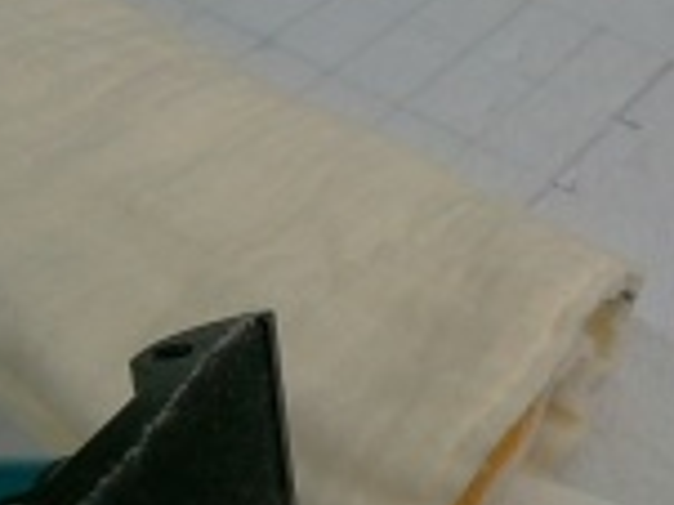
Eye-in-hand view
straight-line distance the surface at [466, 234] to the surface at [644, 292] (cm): 3.8
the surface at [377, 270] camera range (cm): 15.2
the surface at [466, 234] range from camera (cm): 15.3
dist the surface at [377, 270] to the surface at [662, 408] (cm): 5.1
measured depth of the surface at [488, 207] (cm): 15.6
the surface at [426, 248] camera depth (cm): 15.3
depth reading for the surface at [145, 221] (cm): 16.9
